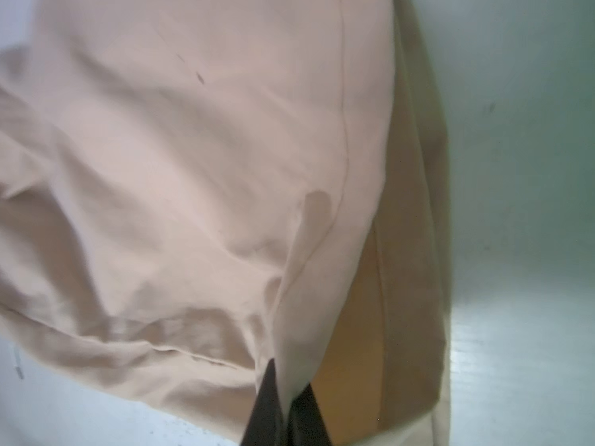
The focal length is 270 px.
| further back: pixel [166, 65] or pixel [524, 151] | pixel [166, 65] |
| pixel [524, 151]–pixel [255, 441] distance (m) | 0.132 |
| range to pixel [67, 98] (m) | 0.172 |
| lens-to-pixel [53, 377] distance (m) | 0.326 |
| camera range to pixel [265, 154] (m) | 0.138 |
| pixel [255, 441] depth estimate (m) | 0.061 |
